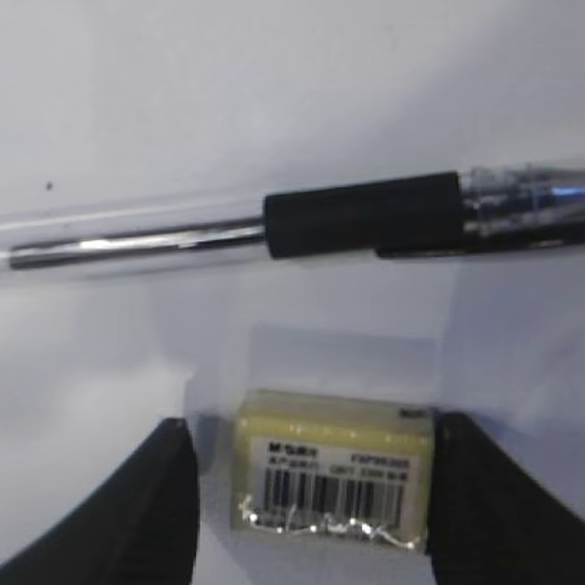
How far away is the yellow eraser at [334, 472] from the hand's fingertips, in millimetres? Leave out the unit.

15

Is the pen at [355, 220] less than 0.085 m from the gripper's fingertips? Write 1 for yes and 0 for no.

1

